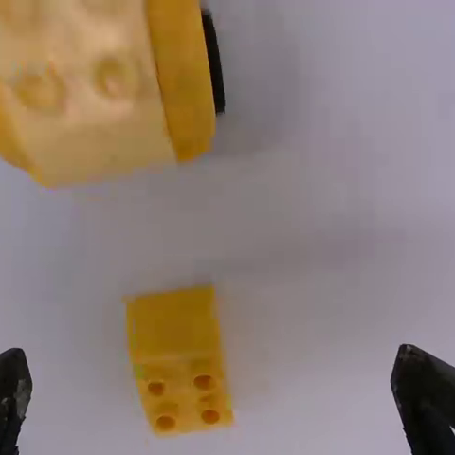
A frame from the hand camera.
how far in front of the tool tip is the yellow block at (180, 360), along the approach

20 mm

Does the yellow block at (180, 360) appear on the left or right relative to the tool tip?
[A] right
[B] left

B

